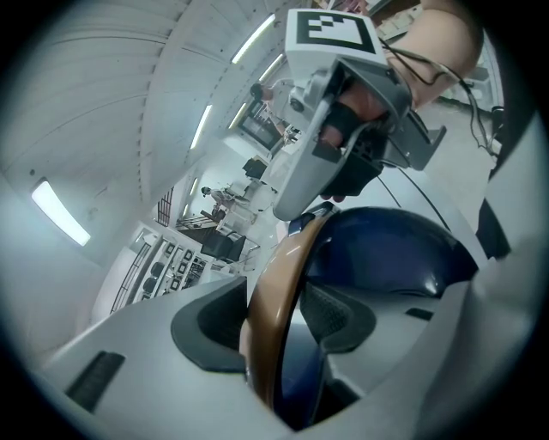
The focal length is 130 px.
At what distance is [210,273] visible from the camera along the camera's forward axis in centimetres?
203.8

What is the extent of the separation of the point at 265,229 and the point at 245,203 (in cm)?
99.0

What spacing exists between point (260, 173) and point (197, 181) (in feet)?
12.193

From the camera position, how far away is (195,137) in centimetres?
259.4

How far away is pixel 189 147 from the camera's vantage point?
3.297 metres

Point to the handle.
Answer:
[287,266]

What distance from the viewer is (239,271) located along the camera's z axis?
8.592 feet

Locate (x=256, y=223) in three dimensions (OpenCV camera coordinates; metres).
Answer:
(-0.452, 0.200, 3.464)

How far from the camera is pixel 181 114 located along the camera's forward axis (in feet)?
6.353

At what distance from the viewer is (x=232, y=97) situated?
337.8cm

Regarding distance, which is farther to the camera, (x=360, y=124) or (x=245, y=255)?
(x=245, y=255)

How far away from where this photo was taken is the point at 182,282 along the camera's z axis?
2.144 metres

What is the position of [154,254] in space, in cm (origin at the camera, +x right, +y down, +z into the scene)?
(-258.4, 86.2, 219.4)

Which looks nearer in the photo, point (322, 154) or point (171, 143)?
point (322, 154)

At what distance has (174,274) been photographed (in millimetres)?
2134

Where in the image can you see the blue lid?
(385, 248)

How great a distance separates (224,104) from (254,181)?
3109 millimetres

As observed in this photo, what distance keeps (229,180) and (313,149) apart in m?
5.738
